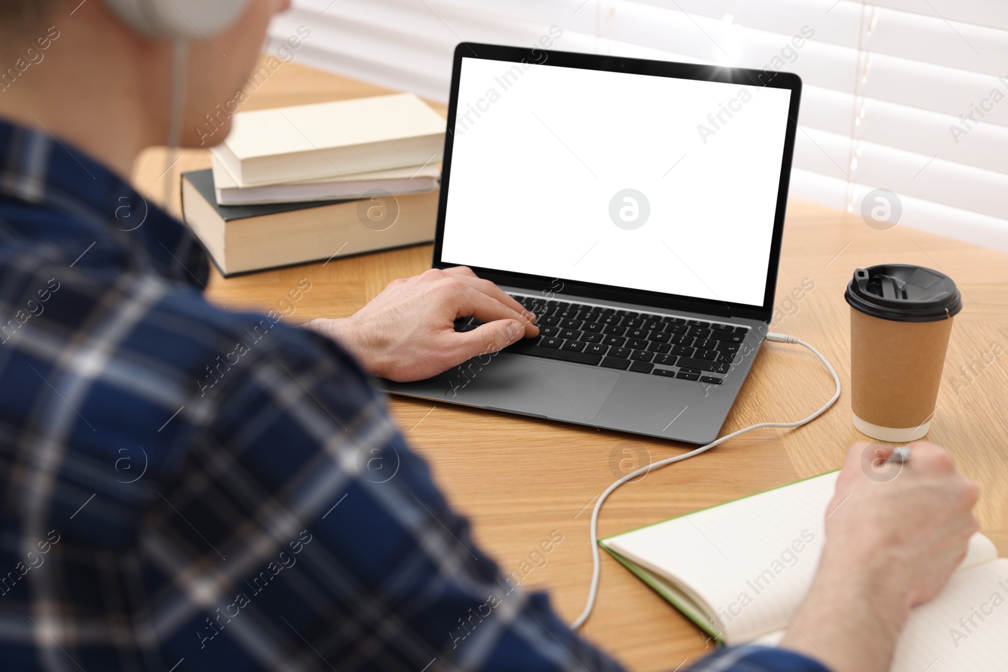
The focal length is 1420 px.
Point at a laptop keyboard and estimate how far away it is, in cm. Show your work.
Pixel: (628, 341)
Edge pixels: (457, 320), (735, 353)
Size in pixels = √((735 - 457)² + (353 - 320)²) = 280 px
Actual size ≈ 23.5 cm
Distance = focal length × actual size / size in pixels = 1420 × 23.5 / 280 = 119.2 cm
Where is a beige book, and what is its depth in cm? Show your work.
Pixel: (302, 226)
Edge pixels: (191, 228), (435, 223)
Size in pixels = √((435 - 191)² + (228 - 223)²) = 244 px
Actual size ≈ 23.6 cm
Distance = focal length × actual size / size in pixels = 1420 × 23.6 / 244 = 137.3 cm
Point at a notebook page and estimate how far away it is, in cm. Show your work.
Pixel: (742, 554)
Edge pixels: (615, 550), (823, 538)
Size in pixels = √((823 - 615)² + (550 - 538)²) = 208 px
Actual size ≈ 13.8 cm
Distance = focal length × actual size / size in pixels = 1420 × 13.8 / 208 = 94.2 cm
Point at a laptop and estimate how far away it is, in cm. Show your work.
Pixel: (614, 231)
Edge pixels: (608, 55), (623, 430)
Size in pixels = √((623 - 608)² + (430 - 55)²) = 375 px
Actual size ≈ 32.7 cm
Distance = focal length × actual size / size in pixels = 1420 × 32.7 / 375 = 123.8 cm
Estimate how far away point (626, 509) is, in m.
1.016
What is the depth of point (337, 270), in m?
1.381
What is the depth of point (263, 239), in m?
1.346
